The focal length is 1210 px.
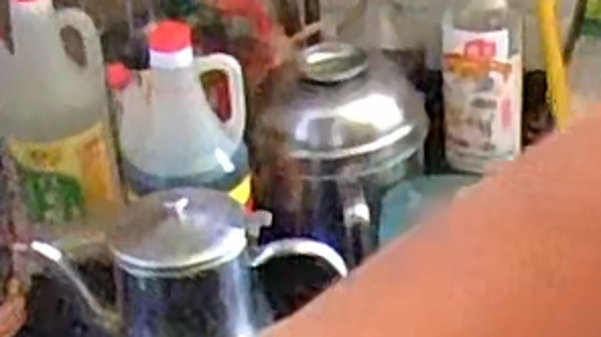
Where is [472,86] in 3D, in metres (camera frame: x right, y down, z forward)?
(0.138, -0.066, 0.962)

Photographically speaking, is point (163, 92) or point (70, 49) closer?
point (163, 92)

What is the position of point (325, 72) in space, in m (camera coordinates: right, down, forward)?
(0.019, -0.072, 0.904)

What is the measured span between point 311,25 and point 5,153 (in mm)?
284

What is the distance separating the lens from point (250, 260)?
0.775 metres

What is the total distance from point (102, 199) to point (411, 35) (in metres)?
0.300

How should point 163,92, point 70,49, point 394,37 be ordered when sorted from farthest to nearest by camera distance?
point 394,37 → point 70,49 → point 163,92

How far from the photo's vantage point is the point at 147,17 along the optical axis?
92.8cm

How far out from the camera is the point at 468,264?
0.280 m

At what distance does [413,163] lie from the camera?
91.3 centimetres

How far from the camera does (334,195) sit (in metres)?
0.877

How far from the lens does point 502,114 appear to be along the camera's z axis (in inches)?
38.15

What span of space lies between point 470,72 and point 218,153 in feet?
0.747

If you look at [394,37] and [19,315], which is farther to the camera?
[394,37]

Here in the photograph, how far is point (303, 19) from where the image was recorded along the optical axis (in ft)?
3.367

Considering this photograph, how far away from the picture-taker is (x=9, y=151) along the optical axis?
90.5 centimetres

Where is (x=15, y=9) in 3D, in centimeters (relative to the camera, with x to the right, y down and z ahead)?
(-21.1, -11.8, 89.4)

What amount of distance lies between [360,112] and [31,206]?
0.260 meters

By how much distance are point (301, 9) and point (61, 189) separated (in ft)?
0.845

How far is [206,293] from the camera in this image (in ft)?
2.580

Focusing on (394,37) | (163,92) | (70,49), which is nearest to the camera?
(163,92)

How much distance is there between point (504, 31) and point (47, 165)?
1.188 ft

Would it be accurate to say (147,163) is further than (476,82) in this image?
No
